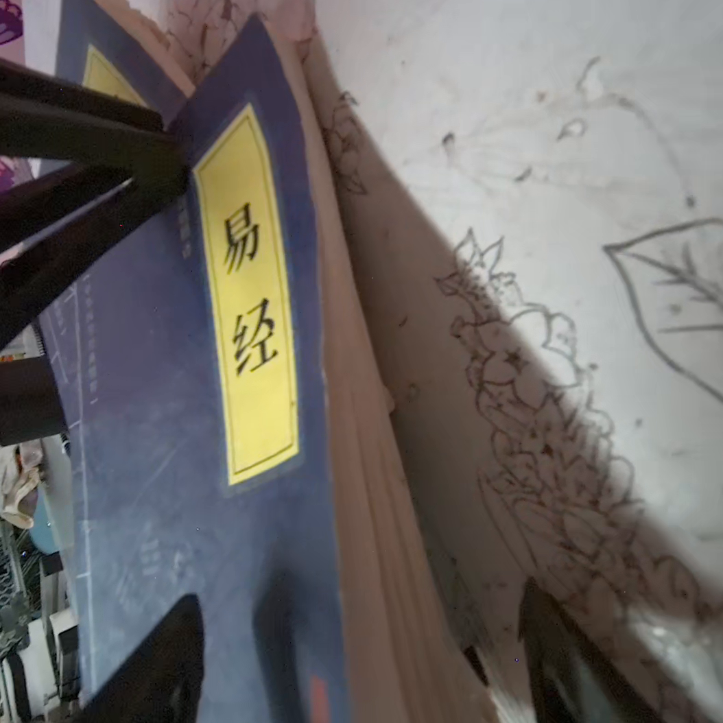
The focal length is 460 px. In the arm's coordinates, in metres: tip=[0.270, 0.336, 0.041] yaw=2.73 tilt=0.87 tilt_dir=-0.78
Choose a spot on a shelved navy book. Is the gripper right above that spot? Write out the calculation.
Shelved navy book: pixel (218, 494)
Going straight down, the gripper lands at: (354, 621)
Offset right in the picture ≈ -0.046 m
Offset up in the picture ≈ 0.011 m
Picture right, in the arm's axes = (cos(yaw), sin(yaw)) = (cos(2.73), sin(2.73)) = (-0.916, 0.400)
Picture up, in the arm's axes = (-sin(yaw), cos(yaw)) = (-0.400, -0.916)
Move = offset right × picture right + offset up × picture up = -0.046 × (-0.916, 0.400) + 0.011 × (-0.400, -0.916) = (0.038, -0.028) m
Target = tip + move = (0.270, 0.336) + (0.038, -0.028) = (0.308, 0.308) m
Length of the move = √(0.038² + (-0.028)²) = 0.047 m
Lined up (within 0.02 m)? 0.047 ≥ 0.02, so no
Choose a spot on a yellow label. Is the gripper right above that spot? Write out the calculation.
Yellow label: pixel (232, 174)
Going straight down, the gripper lands at: (354, 621)
Offset right in the picture ≈ -0.061 m
Offset up in the picture ≈ 0.090 m
Picture right, in the arm's axes = (cos(yaw), sin(yaw)) = (cos(2.73), sin(2.73)) = (-0.916, 0.400)
Picture up, in the arm's axes = (-sin(yaw), cos(yaw)) = (-0.400, -0.916)
Move = offset right × picture right + offset up × picture up = -0.061 × (-0.916, 0.400) + 0.090 × (-0.400, -0.916) = (0.020, -0.107) m
Target = tip + move = (0.270, 0.336) + (0.020, -0.107) = (0.290, 0.229) m
Length of the move = √(0.020² + (-0.107)²) = 0.109 m
Lined up (within 0.02 m)? 0.109 ≥ 0.02, so no
